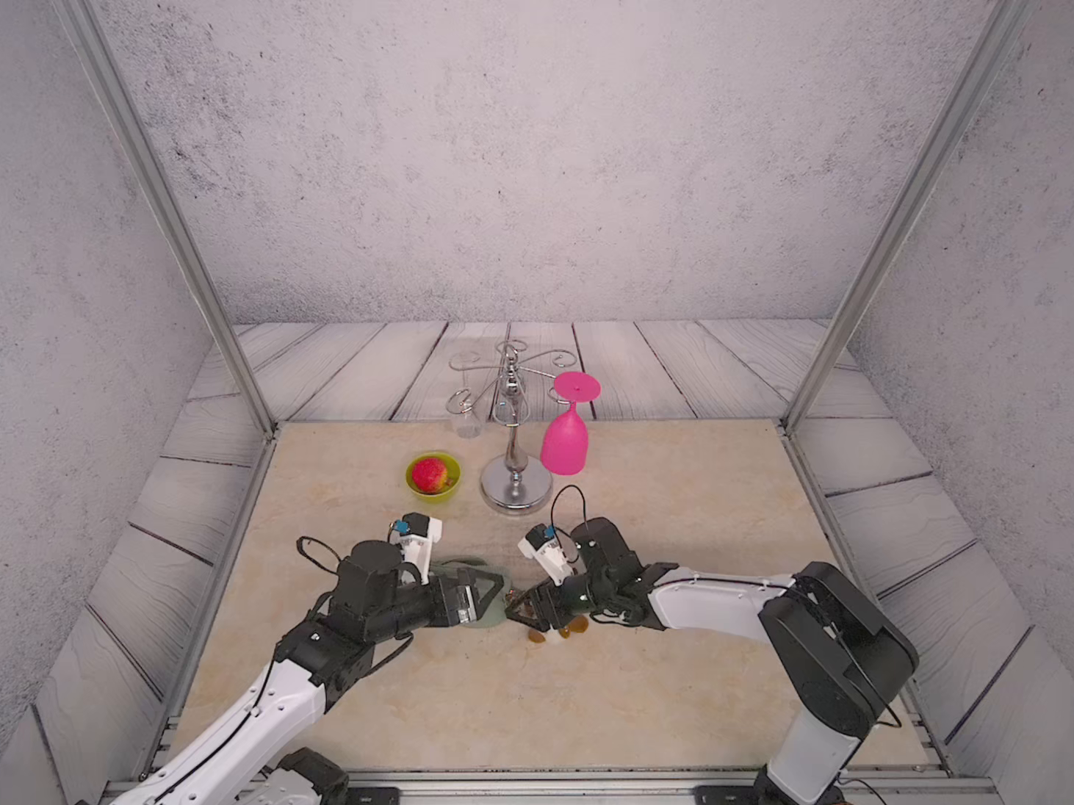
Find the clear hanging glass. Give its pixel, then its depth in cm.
(467, 419), 106.3 cm
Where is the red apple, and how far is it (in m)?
(428, 474), 1.068 m
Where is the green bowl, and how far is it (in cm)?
(453, 470), 109.9 cm
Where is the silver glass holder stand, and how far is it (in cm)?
(516, 484), 111.3 cm
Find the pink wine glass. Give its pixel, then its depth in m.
(565, 444), 0.951 m
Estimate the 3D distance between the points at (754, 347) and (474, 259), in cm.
59.6
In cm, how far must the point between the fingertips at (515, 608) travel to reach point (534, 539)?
12.9
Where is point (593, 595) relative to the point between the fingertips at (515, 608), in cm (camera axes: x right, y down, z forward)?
10.8, -4.5, -10.0
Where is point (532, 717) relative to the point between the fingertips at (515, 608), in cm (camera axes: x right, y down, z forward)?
2.4, 15.2, -4.7
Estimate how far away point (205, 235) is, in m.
0.944
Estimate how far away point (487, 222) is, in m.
0.932
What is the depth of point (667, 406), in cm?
124.2
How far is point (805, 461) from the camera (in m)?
1.223
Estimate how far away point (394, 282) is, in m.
1.019
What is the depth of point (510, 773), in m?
0.813
